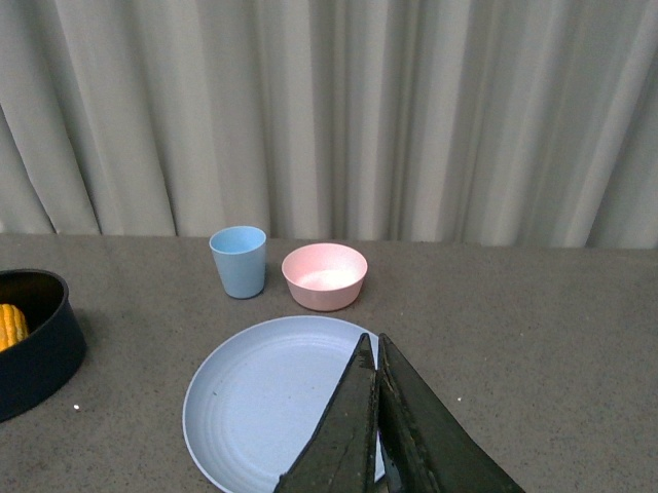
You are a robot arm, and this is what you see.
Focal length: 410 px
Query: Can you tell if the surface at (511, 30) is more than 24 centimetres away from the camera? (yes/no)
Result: yes
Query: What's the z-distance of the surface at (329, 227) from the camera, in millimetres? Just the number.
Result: 746
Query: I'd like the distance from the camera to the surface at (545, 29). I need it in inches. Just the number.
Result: 21.7
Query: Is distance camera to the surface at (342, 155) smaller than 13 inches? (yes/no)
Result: no
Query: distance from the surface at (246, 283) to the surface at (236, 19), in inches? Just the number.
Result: 14.6
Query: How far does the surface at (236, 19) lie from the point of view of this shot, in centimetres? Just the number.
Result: 57.0
